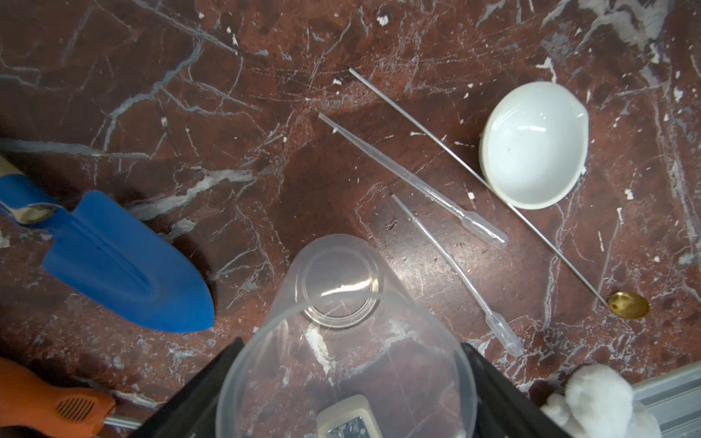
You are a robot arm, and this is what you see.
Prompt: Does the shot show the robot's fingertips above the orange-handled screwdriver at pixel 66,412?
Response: yes

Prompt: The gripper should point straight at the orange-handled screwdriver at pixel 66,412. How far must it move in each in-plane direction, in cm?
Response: 16.4 cm left, then 7.2 cm down

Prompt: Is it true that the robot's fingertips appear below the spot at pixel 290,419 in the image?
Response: no

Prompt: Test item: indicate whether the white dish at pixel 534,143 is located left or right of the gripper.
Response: right

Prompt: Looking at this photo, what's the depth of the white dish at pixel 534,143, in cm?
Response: 14.9 cm

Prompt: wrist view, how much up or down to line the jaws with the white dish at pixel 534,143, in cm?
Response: 5.9 cm up

